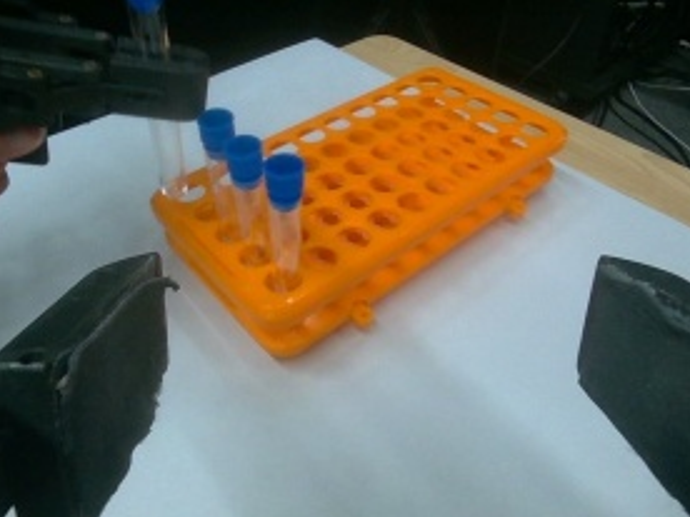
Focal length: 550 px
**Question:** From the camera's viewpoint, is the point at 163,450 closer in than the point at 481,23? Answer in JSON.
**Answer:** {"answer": true}

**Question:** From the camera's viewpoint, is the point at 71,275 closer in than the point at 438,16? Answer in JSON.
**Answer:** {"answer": true}

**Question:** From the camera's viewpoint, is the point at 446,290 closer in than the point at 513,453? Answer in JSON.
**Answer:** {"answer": false}

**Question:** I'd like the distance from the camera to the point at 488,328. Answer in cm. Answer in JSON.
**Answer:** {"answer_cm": 30.1}

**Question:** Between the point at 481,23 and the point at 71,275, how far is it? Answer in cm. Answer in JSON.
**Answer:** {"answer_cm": 137.4}

